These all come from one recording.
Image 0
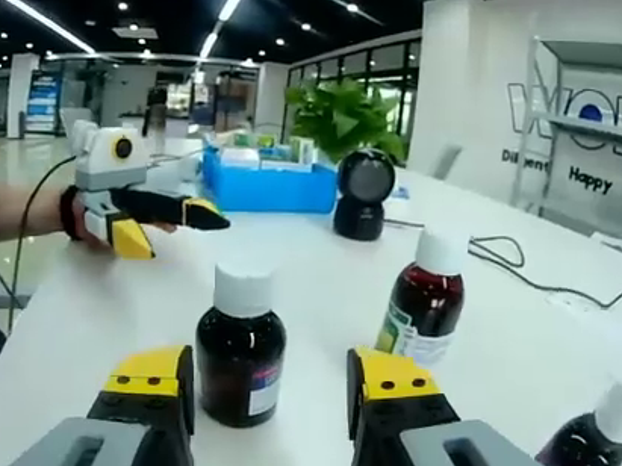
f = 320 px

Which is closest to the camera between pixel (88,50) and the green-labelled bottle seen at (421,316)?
green-labelled bottle seen at (421,316)
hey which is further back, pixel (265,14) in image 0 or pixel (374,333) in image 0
pixel (265,14) in image 0
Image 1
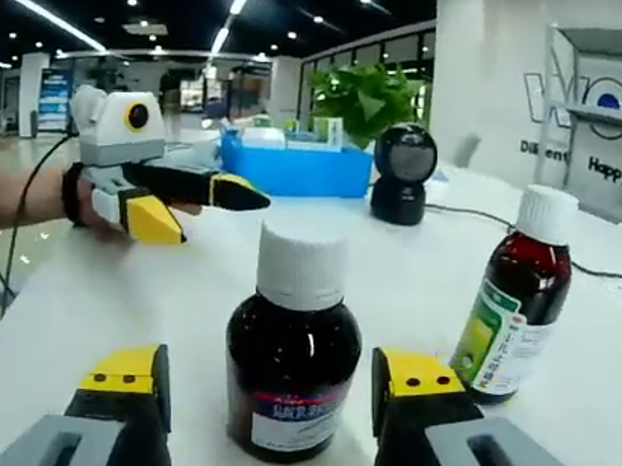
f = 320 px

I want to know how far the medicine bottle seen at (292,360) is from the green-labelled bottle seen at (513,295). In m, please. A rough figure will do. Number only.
0.1
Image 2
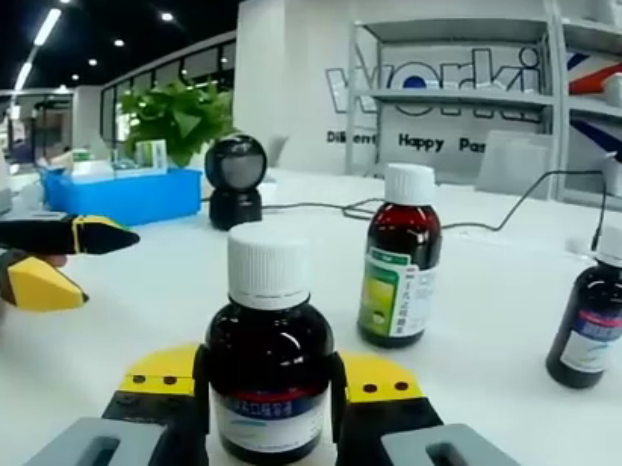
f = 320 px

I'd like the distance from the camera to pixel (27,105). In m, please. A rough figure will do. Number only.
3.9
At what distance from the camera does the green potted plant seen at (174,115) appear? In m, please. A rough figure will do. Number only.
0.7
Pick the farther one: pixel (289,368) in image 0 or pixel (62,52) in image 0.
pixel (62,52) in image 0
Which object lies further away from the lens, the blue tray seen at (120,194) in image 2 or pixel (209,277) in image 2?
blue tray seen at (120,194) in image 2
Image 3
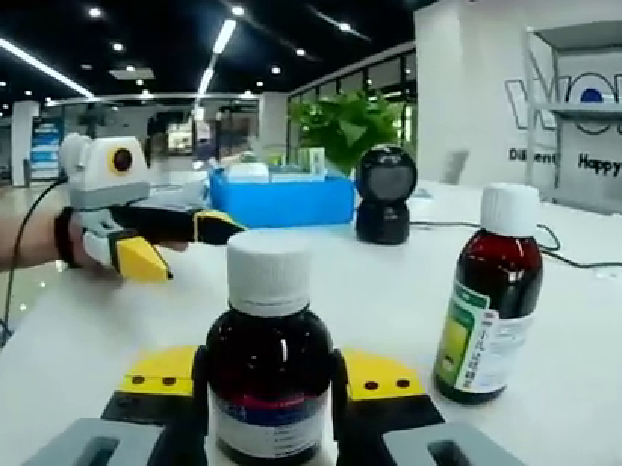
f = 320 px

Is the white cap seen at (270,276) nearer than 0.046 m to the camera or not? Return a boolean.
false
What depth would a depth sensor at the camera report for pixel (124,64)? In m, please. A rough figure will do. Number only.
4.6
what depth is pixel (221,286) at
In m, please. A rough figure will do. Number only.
0.3
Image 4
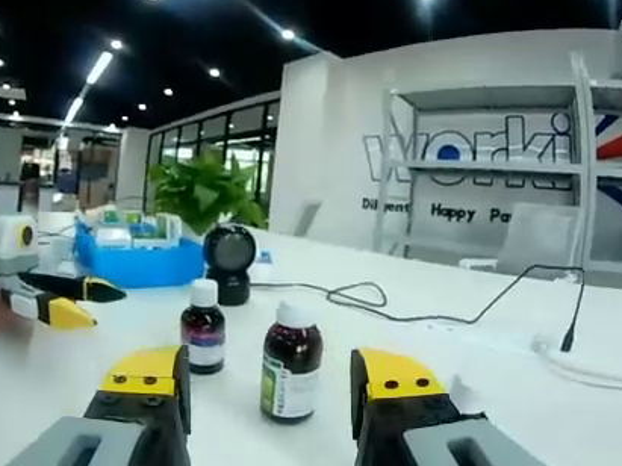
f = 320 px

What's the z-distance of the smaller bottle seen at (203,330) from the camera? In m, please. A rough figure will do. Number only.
0.3
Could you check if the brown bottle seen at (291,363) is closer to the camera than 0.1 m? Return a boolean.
false
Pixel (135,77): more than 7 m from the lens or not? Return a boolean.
false
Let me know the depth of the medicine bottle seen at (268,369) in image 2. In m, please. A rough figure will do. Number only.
0.1
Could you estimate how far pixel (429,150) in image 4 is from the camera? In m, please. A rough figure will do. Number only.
2.6
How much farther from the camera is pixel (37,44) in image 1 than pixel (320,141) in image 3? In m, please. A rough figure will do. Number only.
2.8
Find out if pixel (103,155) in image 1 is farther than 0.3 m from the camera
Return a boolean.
false
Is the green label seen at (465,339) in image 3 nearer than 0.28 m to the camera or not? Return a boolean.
true
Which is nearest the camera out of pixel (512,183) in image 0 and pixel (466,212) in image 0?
pixel (466,212) in image 0
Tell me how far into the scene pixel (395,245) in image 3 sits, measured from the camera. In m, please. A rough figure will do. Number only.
0.4
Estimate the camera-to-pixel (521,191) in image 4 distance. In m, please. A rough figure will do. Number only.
2.1
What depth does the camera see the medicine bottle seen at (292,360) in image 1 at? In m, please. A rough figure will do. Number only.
0.1
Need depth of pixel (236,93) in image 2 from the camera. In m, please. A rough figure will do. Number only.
3.2
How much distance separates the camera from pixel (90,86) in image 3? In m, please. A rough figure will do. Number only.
4.4
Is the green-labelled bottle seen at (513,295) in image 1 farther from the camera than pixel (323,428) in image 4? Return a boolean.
false
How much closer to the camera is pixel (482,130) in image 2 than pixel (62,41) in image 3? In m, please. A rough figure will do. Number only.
1.0
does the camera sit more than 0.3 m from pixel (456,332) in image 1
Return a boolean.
false
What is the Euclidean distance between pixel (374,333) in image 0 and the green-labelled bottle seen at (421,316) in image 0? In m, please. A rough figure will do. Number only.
0.1
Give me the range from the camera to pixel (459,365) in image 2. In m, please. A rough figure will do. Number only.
0.2
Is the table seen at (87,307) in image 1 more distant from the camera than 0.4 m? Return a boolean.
false
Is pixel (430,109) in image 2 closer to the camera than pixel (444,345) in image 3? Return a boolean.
false
